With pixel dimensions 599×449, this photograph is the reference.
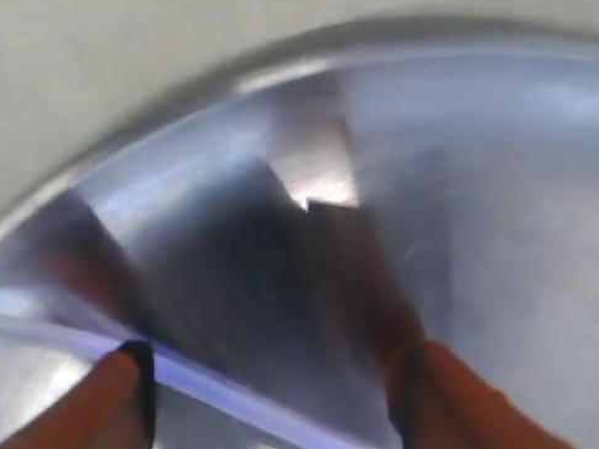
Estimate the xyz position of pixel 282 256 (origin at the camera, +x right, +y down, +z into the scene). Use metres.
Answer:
(-0.003, 0.006, 0.118)

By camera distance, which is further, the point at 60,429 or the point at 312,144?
the point at 312,144

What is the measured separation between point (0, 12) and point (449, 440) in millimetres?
106

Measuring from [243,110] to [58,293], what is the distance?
0.158 ft

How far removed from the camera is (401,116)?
111 millimetres

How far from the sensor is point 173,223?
11.3cm

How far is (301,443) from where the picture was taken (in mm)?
130

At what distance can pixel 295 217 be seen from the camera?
116 mm

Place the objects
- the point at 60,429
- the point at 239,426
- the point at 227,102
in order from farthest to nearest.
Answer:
1. the point at 239,426
2. the point at 227,102
3. the point at 60,429

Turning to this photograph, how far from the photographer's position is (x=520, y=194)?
0.122 metres

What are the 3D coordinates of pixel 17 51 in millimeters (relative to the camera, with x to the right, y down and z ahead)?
(-52, -32, 112)

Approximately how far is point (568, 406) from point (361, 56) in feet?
0.298

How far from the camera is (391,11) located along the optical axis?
11.0cm

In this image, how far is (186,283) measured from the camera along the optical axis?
0.117 m

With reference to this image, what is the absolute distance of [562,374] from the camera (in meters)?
0.136

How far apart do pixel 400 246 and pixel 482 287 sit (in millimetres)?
21

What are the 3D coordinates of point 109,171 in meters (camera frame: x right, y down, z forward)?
(-0.034, -0.009, 0.108)

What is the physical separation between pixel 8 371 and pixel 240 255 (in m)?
0.049

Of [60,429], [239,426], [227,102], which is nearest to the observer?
[60,429]

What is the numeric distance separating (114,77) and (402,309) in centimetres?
7.3

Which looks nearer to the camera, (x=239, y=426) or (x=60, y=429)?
(x=60, y=429)

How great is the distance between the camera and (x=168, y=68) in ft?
0.375

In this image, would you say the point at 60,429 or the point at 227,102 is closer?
the point at 60,429
